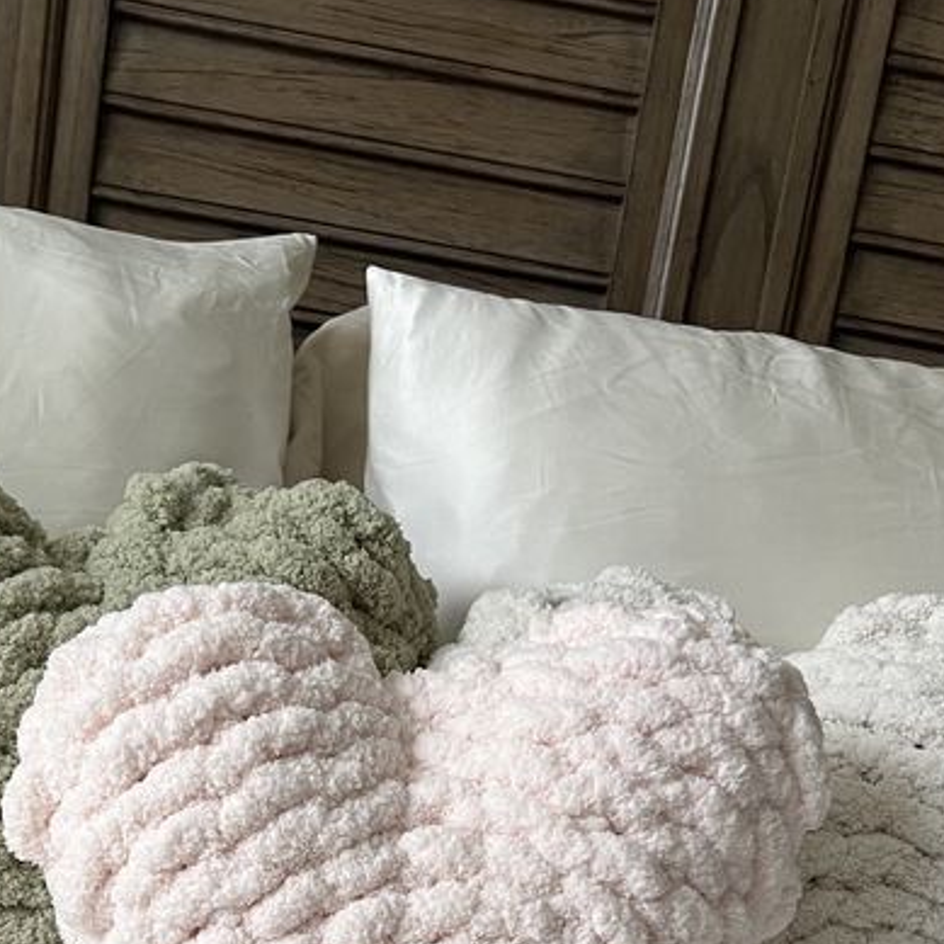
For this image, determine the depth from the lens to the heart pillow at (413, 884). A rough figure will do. The camera is 124 cm from the heart pillow at (413, 884).
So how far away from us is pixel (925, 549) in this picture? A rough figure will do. Roughly 161 cm.
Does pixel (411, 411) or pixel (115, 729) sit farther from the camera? Looks like pixel (411, 411).
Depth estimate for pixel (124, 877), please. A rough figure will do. Approximately 123 cm.
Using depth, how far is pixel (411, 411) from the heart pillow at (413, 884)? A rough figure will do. It's about 48 cm.
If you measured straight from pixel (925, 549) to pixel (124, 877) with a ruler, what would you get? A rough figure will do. Roughly 60 cm in a straight line.
